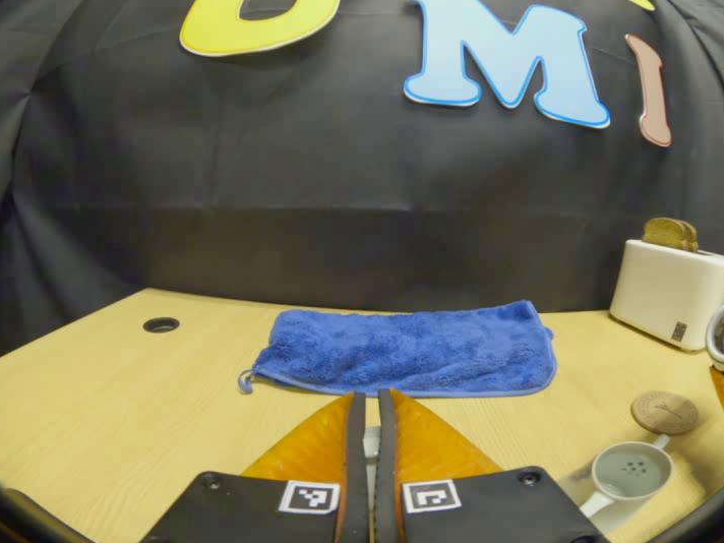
the surface at (x=234, y=426)–the surface at (x=548, y=37) distance ... 0.829 m.
measured depth of the surface at (x=585, y=419) ... 0.244 m.
distance from camera to the surface at (x=541, y=456) ... 0.208 m.
depth reading for the surface at (x=234, y=426) ... 0.250 m.
depth reading for the surface at (x=481, y=71) ... 0.438 m.
the surface at (x=255, y=190) observed depth ... 0.516 m.
